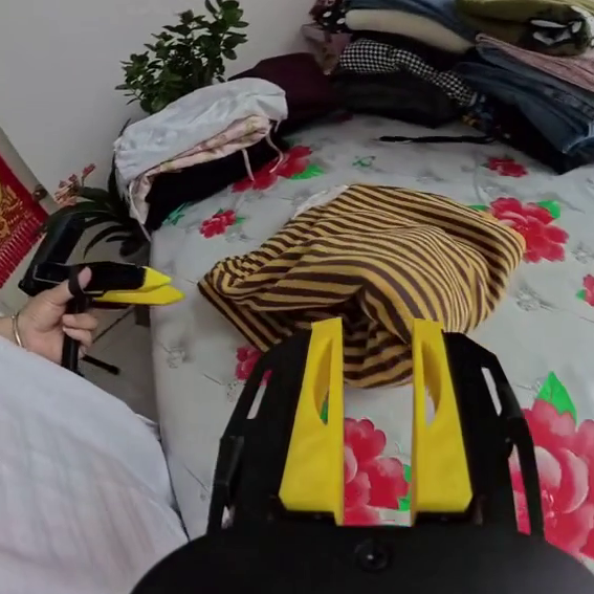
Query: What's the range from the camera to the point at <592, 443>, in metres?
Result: 0.217 m
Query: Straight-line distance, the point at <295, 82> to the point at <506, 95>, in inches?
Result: 26.9 in
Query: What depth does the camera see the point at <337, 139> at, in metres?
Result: 0.904 m
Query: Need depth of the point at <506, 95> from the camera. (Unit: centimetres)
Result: 56.8 cm
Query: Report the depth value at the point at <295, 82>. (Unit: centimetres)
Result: 91.0 cm
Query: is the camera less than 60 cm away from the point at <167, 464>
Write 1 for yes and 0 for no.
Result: 1
